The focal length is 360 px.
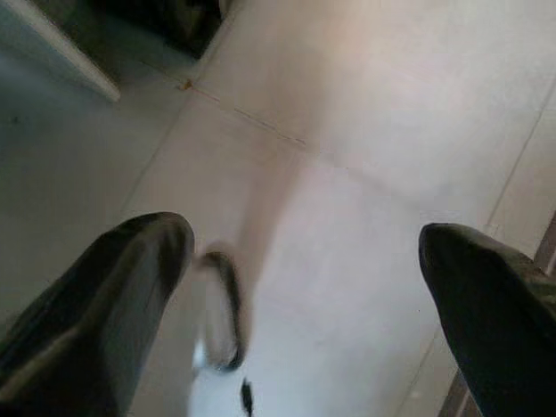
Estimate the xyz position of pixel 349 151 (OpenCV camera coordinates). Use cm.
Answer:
(12.3, -9.7, 62.2)

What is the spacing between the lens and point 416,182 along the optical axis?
61.8 cm

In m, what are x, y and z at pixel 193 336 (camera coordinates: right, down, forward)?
(-0.141, 0.214, 0.606)

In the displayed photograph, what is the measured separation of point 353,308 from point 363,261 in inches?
3.17

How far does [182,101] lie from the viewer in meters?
0.632

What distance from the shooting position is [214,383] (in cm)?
60.2

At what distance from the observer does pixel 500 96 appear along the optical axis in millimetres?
633

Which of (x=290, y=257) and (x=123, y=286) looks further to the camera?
(x=290, y=257)

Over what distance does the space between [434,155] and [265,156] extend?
29.2 cm

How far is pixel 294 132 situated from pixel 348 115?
99mm

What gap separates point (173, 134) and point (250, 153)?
0.141m

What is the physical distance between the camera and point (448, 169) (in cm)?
62.0

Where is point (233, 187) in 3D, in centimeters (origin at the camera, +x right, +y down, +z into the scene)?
(-7.6, -3.6, 62.0)

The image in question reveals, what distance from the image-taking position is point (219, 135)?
0.624 m

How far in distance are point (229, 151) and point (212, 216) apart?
11.7 cm

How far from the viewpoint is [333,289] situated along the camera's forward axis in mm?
607

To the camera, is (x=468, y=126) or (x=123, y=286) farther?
(x=468, y=126)

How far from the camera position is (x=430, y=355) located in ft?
1.970

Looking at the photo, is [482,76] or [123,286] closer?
[123,286]

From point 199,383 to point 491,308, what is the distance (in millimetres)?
623

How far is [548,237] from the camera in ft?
1.982
